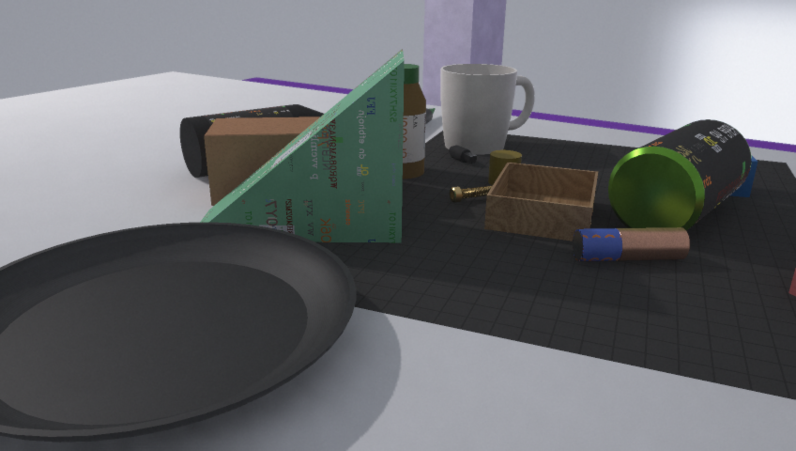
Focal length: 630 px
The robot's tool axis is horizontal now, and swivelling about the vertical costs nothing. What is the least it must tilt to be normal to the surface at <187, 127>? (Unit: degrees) 1°
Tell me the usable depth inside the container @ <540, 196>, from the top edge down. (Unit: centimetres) 2.4 centimeters
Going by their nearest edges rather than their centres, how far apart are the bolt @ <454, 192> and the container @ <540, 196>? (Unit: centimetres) 0.5 centimeters
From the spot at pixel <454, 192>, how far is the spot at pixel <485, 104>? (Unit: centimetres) 15.1 centimeters
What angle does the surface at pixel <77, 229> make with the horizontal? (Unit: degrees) 0°
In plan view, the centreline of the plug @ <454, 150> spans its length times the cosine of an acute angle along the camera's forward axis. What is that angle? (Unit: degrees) 29°
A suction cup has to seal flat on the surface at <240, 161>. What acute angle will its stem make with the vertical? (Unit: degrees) 90°
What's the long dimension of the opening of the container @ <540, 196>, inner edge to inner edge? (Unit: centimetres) 8.3 centimeters
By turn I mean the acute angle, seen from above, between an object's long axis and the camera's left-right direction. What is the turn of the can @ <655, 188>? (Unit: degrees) 49°
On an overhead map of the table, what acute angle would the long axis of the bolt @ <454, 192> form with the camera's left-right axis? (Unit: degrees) 20°
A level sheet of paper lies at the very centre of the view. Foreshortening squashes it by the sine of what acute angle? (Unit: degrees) 22°
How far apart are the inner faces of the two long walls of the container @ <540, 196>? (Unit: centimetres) 6.9 centimeters
